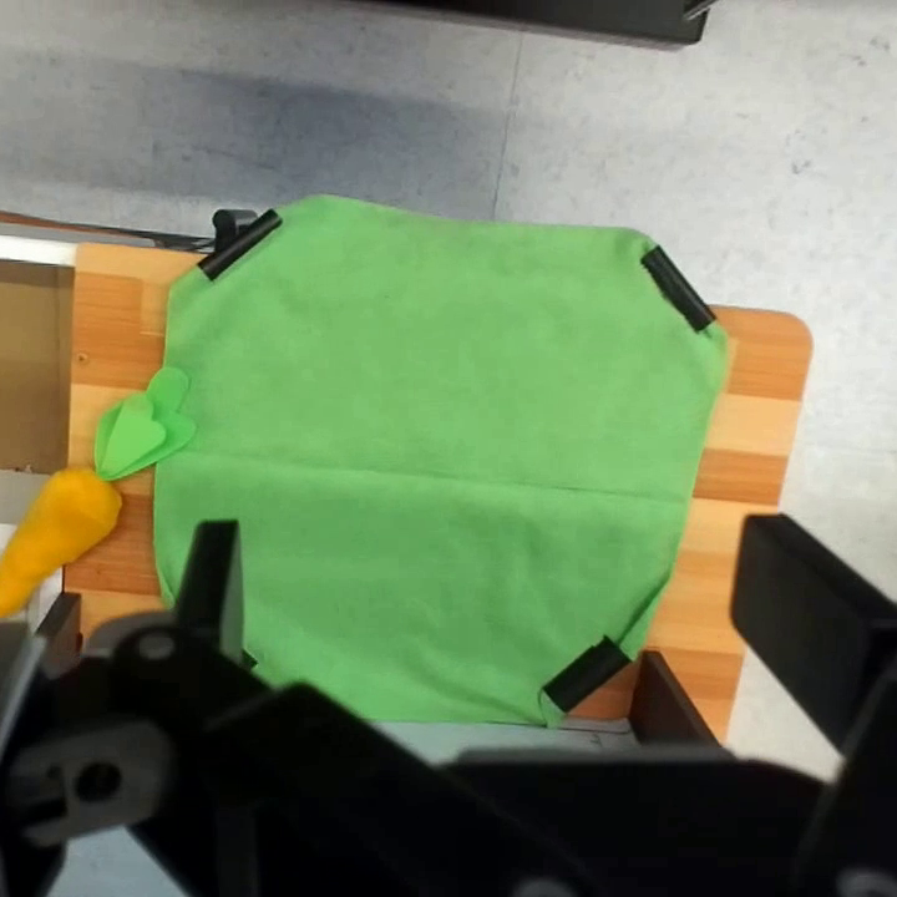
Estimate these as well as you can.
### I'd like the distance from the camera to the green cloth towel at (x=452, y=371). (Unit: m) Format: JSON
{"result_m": 0.499}

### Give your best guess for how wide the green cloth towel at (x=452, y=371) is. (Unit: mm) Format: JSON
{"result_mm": 277}

